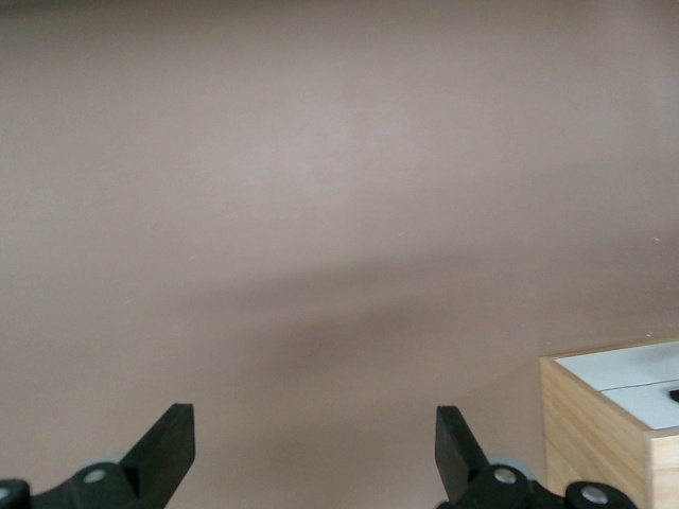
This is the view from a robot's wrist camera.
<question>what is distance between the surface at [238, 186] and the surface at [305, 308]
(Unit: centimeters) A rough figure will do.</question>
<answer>I'd say 18 cm.</answer>
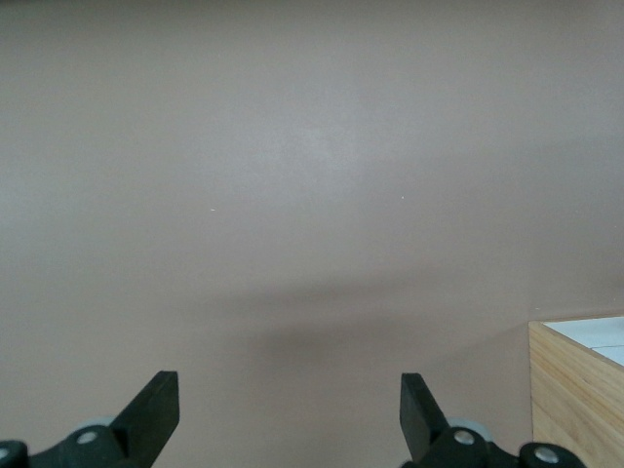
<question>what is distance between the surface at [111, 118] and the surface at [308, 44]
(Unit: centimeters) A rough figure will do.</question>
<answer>I'd say 30 cm.</answer>
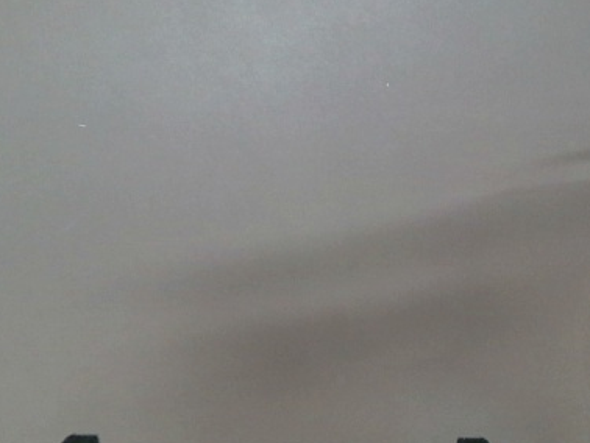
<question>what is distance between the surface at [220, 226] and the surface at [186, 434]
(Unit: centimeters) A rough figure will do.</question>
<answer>I'd say 22 cm.</answer>
